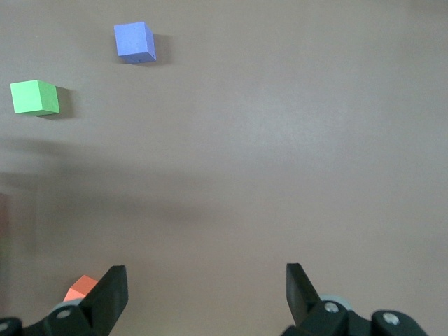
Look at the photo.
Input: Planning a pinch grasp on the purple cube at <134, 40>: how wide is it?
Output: ~78mm
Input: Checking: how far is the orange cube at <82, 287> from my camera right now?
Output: ~612mm
